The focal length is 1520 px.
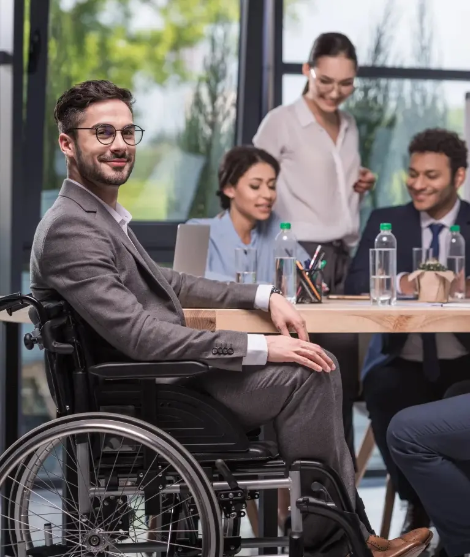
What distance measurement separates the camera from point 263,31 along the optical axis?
8098 mm

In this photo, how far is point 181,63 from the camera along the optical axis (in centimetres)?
801

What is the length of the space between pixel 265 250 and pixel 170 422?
10.5 ft

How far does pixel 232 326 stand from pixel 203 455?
743 millimetres

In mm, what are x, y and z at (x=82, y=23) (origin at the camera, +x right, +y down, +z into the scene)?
(-782, -1307, 7775)

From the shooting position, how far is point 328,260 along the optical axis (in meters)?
6.84

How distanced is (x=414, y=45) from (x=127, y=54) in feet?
5.05

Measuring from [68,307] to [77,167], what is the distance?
1.44 ft

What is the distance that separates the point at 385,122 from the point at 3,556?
197 inches

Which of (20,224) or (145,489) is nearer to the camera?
(145,489)

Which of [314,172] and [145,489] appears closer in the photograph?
[145,489]

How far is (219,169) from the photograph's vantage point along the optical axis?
6761 mm

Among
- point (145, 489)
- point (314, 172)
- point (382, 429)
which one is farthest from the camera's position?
point (314, 172)

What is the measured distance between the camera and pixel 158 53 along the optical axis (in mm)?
7926

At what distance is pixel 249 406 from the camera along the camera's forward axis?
3.42 metres

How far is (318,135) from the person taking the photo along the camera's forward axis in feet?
22.9

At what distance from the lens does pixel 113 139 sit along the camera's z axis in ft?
11.6

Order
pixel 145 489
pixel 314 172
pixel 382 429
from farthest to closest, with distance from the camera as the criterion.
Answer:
pixel 314 172
pixel 382 429
pixel 145 489

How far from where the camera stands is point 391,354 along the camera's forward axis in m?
5.61

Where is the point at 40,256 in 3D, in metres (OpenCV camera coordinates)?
(-0.42, -0.05, 3.28)

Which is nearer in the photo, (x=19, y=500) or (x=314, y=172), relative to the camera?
(x=19, y=500)

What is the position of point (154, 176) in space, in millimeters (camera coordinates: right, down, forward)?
(-435, -549, 8170)

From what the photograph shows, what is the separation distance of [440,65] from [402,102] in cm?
28
